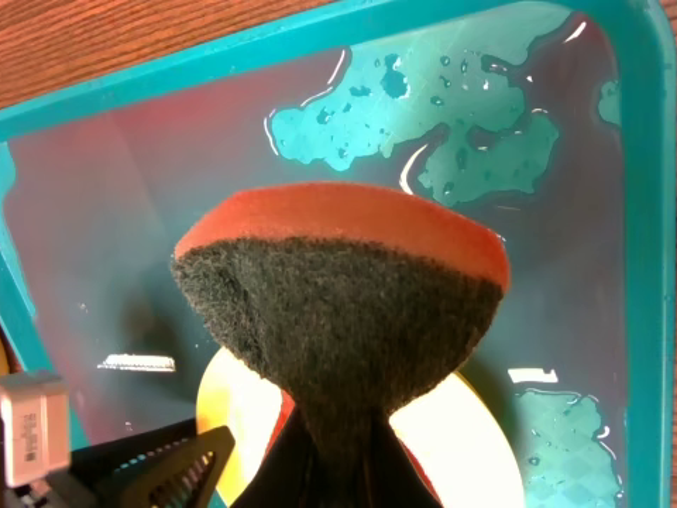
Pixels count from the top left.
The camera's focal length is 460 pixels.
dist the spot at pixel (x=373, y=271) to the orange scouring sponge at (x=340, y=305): 8 millimeters
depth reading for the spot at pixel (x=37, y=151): 277 millimeters
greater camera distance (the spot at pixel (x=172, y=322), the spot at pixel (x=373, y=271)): The spot at pixel (x=172, y=322)
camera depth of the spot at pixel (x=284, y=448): 71 millimeters
